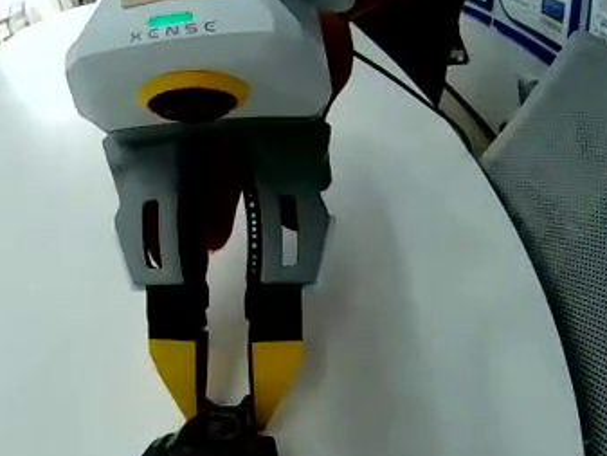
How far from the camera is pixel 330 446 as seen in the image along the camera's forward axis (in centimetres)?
15.2

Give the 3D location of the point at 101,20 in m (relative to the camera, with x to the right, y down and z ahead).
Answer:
(-0.045, -0.057, 0.079)

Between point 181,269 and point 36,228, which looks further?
point 36,228

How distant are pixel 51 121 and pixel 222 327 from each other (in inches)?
14.63

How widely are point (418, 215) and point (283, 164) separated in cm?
16.0

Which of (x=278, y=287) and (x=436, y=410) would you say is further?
(x=436, y=410)

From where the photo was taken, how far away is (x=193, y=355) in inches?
5.71

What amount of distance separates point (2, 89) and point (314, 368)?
29.14 inches

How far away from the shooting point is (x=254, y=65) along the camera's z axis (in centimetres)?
8.6

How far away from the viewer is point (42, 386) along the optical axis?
0.154m

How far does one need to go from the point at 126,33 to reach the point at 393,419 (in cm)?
18.2

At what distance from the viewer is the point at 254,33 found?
78 millimetres

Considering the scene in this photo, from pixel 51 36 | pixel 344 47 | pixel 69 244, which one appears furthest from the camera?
pixel 51 36

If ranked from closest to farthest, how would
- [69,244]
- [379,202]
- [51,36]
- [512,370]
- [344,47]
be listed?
[344,47], [512,370], [69,244], [379,202], [51,36]

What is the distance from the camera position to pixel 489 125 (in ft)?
6.864

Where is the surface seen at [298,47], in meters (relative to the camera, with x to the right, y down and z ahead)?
(0.001, -0.043, 0.083)

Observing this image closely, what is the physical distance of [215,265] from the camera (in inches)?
8.76

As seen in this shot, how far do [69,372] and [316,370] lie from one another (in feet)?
0.429

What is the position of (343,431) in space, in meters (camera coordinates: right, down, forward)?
(0.022, 0.090, 0.158)

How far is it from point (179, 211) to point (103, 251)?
11.7cm

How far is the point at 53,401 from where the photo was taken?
0.490 ft

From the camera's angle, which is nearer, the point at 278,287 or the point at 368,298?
the point at 278,287

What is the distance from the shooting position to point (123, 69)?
80 mm
